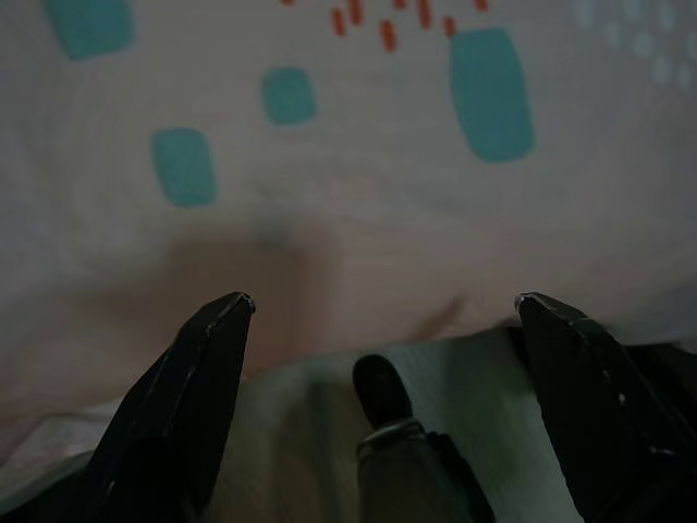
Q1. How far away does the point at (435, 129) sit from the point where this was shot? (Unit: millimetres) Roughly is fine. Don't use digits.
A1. One hundred thirty-nine millimetres.

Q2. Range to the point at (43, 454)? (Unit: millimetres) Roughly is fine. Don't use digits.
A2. Two hundred sixty-one millimetres.

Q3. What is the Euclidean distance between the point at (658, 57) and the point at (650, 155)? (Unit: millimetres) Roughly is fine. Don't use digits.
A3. Thirty-three millimetres.

